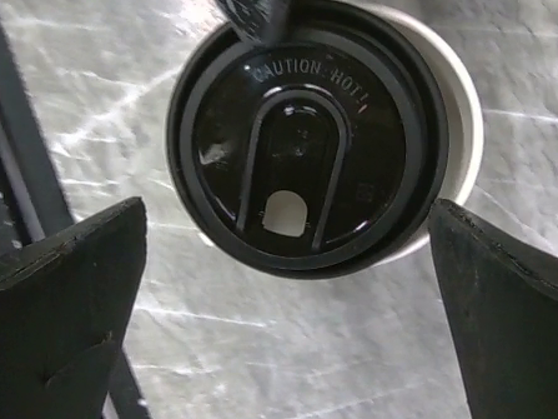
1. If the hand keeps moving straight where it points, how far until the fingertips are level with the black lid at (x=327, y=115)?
~0.6 inches
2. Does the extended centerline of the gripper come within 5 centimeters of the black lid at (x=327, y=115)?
yep
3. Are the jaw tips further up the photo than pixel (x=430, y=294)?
yep
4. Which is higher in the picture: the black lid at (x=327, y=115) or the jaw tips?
the black lid at (x=327, y=115)
